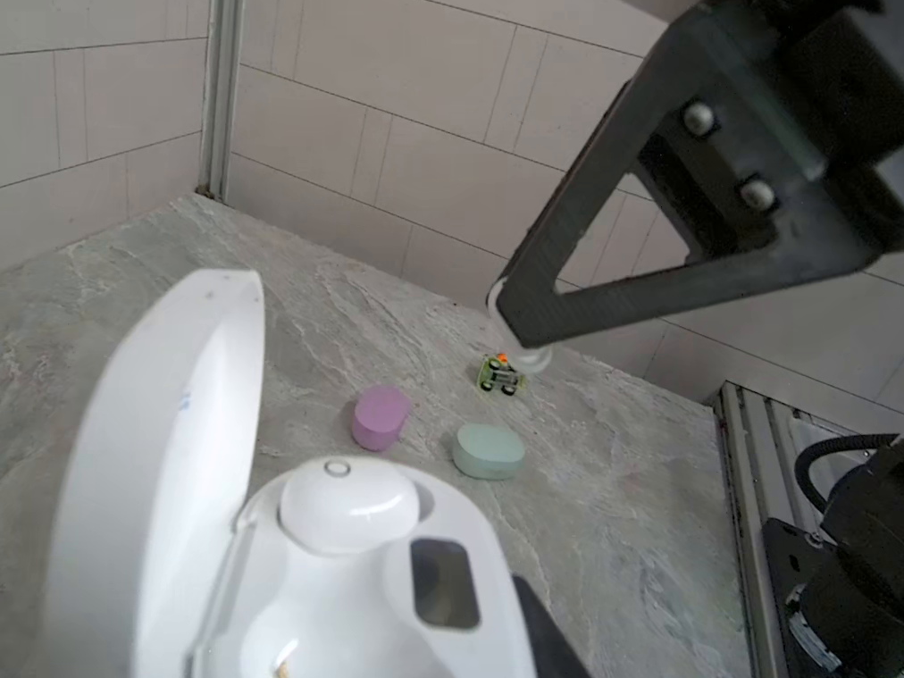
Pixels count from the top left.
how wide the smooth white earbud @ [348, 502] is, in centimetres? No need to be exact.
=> That'd be about 2 centimetres.
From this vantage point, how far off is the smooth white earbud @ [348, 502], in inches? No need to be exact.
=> Looks like 3 inches.
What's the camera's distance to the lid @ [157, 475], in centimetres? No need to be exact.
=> Close to 6 centimetres.
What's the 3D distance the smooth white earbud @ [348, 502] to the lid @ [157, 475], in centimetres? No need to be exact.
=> 3 centimetres
